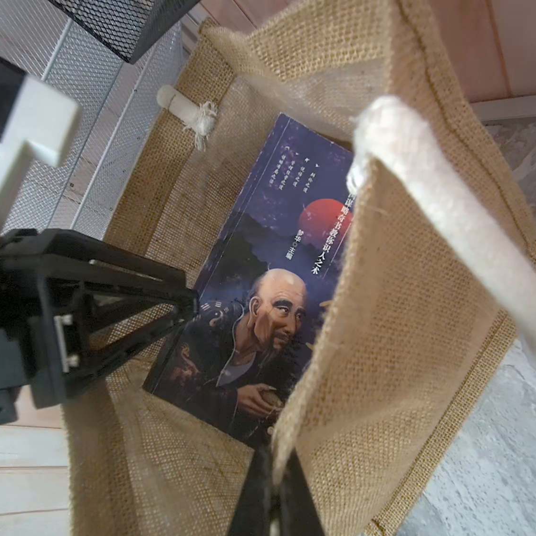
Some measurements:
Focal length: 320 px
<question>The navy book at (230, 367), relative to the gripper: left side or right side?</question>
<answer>Left.</answer>
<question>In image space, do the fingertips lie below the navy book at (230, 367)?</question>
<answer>Yes.</answer>
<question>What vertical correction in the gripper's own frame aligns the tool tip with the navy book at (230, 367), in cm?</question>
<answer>5 centimetres down.</answer>
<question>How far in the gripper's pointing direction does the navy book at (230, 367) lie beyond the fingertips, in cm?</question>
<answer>10 centimetres.</answer>
